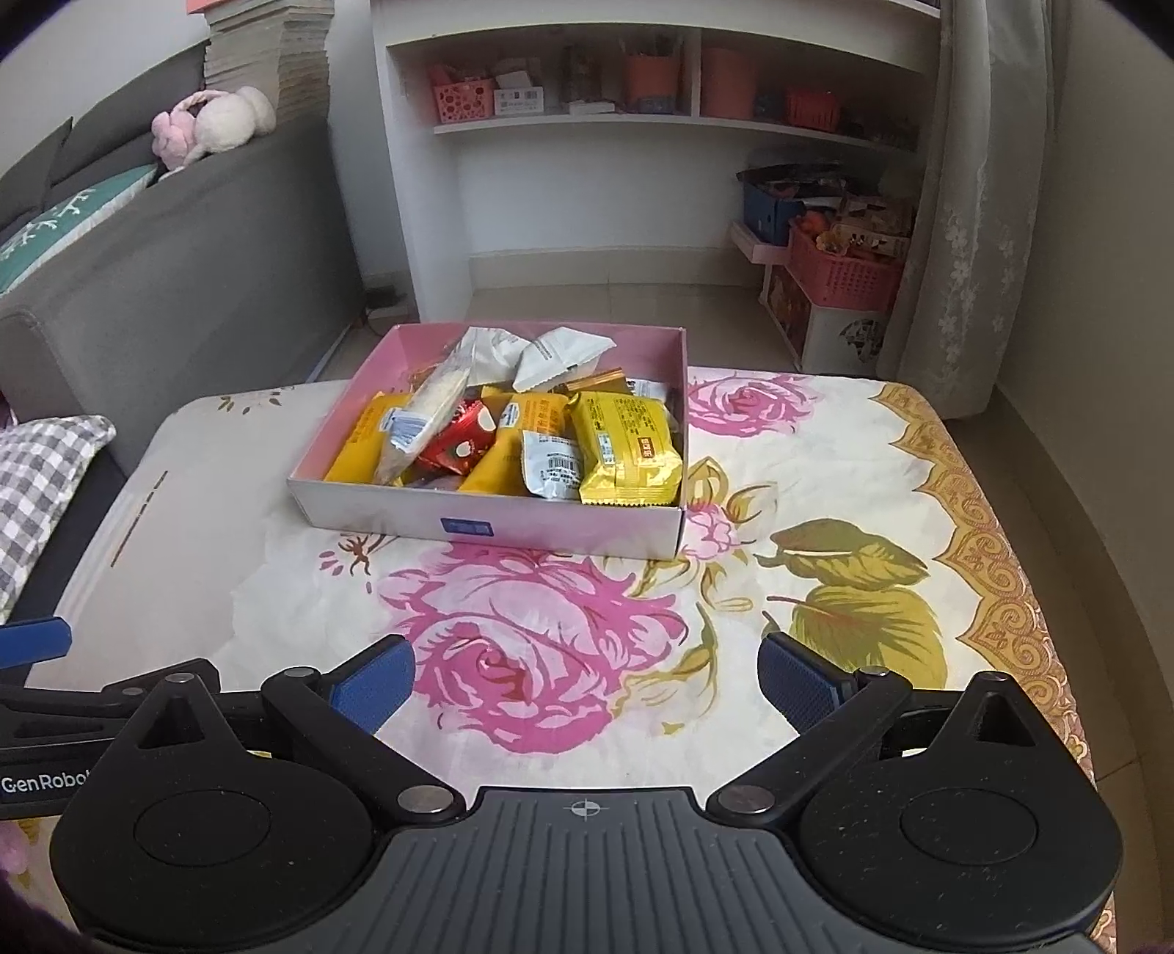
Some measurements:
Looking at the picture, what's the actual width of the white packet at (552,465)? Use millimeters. The white packet at (552,465): about 32 mm.
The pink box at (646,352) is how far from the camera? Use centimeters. Roughly 43 cm.
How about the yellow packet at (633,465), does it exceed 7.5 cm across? Nope
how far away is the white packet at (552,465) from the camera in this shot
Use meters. Roughly 0.30 m.
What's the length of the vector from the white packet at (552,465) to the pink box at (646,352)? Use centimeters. Approximately 18 cm.
